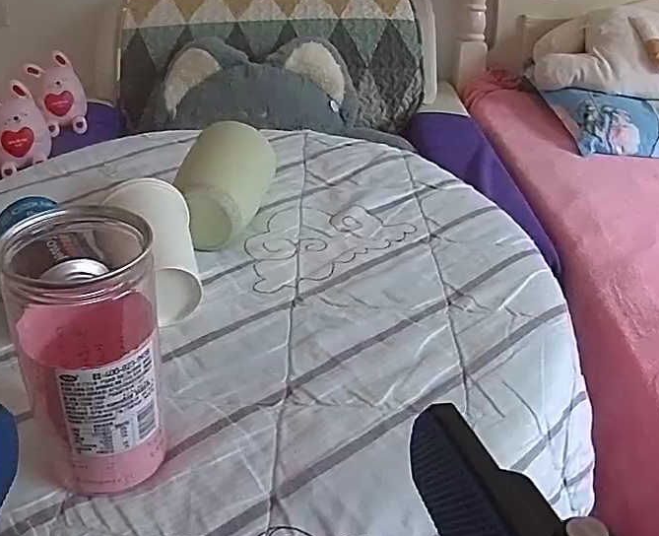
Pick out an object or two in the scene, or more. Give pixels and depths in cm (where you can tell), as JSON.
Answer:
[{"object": "pale green cup", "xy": [223, 182], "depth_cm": 45.1}, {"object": "pale quilt", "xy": [320, 368], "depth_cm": 36.0}, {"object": "white paper cup", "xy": [168, 245]}]

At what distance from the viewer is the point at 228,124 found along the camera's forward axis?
506 millimetres

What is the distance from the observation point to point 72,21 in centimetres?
132.9

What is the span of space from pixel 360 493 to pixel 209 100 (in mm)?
963

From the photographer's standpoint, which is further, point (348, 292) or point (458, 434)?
point (348, 292)

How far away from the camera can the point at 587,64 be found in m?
1.149

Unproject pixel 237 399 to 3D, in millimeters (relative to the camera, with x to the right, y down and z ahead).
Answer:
(-50, 74, 334)

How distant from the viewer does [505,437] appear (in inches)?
12.62

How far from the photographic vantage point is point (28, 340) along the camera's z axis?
226 millimetres

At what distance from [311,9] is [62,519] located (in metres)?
1.181

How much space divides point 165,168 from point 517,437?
1.414 ft

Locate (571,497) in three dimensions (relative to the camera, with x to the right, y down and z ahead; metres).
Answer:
(0.187, 0.168, 0.408)

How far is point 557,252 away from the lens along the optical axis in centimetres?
83.2

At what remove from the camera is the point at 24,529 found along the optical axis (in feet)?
0.817

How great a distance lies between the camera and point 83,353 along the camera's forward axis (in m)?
0.227

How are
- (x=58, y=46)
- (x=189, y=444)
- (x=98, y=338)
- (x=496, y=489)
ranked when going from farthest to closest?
(x=58, y=46), (x=189, y=444), (x=98, y=338), (x=496, y=489)

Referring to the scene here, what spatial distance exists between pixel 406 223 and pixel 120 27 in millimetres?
974

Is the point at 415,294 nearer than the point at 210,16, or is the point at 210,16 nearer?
the point at 415,294
